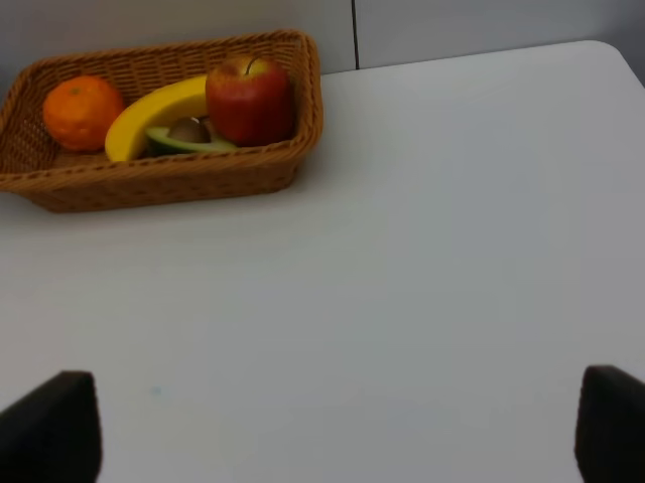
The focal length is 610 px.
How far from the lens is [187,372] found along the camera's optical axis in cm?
43.2

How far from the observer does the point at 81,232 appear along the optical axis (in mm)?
539

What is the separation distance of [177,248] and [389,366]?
211mm

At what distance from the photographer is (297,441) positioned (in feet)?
1.278

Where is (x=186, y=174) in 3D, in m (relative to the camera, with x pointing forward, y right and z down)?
(0.486, -0.107, -0.057)

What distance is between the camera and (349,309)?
1.488 ft

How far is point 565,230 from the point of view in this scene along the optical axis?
48.2cm

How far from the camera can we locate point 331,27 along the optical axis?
0.625m

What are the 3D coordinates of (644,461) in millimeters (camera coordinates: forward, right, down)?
(101, 53, 36)

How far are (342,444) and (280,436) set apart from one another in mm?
40

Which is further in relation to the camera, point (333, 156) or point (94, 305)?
point (333, 156)

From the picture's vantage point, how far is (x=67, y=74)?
61.4cm

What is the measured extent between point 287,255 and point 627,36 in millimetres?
455

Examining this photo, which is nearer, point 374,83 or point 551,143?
point 551,143

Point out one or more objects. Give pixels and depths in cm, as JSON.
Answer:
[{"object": "light basket", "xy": [161, 176], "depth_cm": 48.6}]

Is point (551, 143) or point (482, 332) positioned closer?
point (482, 332)

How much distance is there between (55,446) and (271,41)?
22.13 inches

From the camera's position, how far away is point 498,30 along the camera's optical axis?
0.642 metres
